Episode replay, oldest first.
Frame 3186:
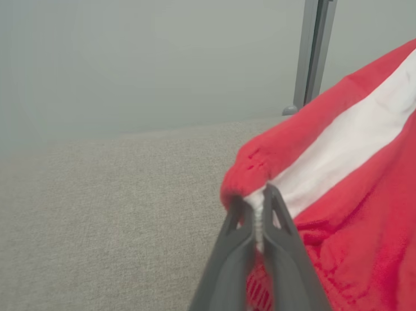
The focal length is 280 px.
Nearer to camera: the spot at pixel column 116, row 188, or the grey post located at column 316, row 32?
the spot at pixel column 116, row 188
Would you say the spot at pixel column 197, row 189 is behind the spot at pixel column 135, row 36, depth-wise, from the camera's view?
nope
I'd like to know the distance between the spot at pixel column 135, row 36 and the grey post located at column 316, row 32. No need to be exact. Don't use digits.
thirty-five centimetres
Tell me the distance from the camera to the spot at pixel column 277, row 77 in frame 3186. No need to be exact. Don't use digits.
fifty-nine centimetres
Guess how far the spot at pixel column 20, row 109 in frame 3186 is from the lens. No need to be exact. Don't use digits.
fifty-nine centimetres
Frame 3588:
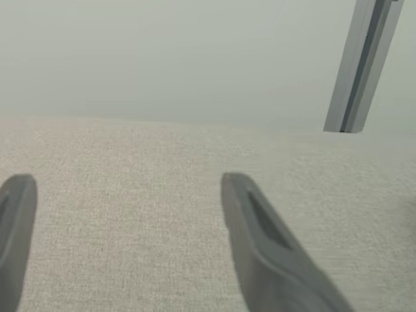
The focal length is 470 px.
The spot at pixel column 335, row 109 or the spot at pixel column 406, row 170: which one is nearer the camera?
the spot at pixel column 406, row 170
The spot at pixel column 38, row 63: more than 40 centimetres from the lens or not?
yep
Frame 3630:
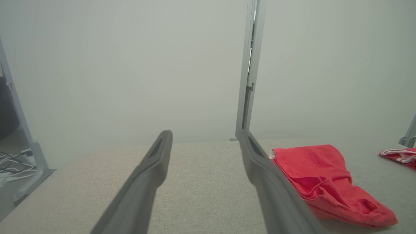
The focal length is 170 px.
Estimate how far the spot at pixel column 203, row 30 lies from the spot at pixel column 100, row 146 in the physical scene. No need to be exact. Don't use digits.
sixty-four centimetres
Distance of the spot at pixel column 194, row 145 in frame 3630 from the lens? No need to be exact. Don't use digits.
forty-seven centimetres
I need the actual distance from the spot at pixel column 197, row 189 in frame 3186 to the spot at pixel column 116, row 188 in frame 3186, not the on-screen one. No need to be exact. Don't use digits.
seven centimetres
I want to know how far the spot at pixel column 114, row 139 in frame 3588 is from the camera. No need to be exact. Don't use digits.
forty-five centimetres
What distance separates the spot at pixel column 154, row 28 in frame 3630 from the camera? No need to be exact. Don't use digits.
fifty-eight centimetres
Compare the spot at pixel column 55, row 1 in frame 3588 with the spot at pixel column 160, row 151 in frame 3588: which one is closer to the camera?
the spot at pixel column 160, row 151 in frame 3588
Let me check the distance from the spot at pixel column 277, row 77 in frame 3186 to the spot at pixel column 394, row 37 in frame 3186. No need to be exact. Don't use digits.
twenty-eight centimetres
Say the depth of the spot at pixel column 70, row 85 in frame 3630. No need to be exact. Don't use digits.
sixty centimetres
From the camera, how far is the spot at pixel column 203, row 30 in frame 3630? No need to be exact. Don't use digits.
sixty centimetres
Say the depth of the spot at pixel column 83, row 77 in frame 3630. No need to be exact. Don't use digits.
sixty centimetres
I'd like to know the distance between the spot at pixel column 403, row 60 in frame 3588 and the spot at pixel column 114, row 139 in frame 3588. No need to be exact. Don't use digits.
fifty-two centimetres
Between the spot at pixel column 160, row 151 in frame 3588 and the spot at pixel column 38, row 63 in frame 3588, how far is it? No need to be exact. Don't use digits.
forty centimetres
